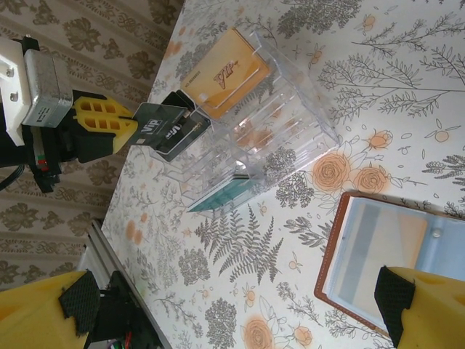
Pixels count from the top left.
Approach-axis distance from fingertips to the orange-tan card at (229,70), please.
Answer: 241 millimetres.
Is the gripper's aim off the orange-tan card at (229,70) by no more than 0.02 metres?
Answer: No.
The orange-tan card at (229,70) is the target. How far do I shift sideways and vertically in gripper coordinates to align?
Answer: Left by 4 millimetres; up by 45 millimetres.
